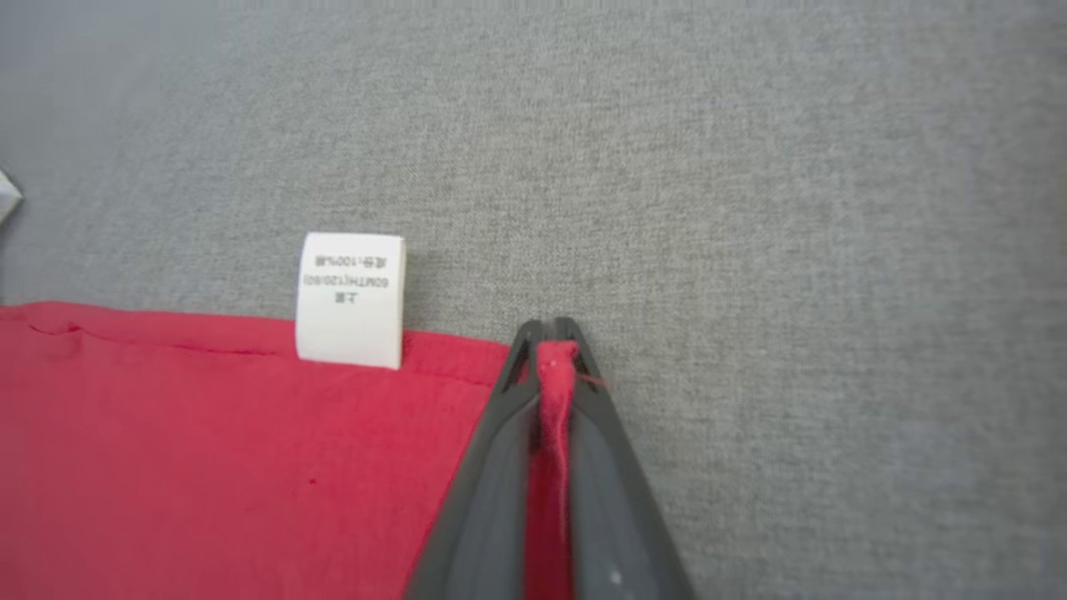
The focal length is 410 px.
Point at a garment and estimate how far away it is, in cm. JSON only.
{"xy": [227, 469], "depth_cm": 10.2}
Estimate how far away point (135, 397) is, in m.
0.119
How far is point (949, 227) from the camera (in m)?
0.085
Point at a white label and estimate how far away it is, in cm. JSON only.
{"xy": [350, 288], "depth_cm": 10.0}
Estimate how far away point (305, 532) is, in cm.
9.2
